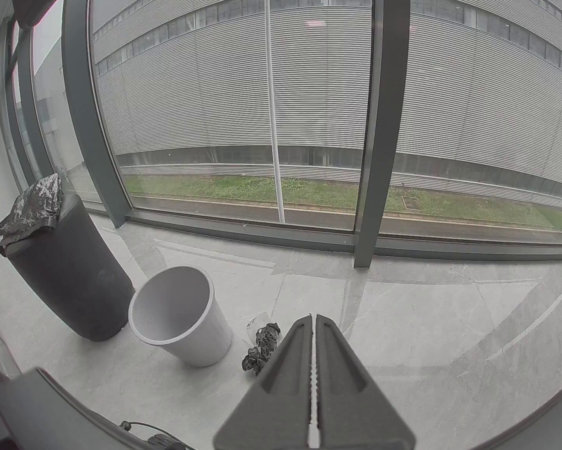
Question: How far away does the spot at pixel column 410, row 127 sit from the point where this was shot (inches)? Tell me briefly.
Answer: About 21.5 inches.

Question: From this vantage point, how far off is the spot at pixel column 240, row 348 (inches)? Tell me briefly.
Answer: It's roughly 22.2 inches from the lens.

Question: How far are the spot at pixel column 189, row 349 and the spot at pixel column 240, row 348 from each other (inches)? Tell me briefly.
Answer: The distance is about 7.7 inches.

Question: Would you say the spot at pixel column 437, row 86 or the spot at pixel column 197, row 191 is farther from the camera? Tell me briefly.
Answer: I think the spot at pixel column 197, row 191.

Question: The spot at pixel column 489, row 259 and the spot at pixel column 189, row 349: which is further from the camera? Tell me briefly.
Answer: The spot at pixel column 489, row 259 sits farther back.

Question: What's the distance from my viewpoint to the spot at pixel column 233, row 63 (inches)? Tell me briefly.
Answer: That's 22.9 inches.

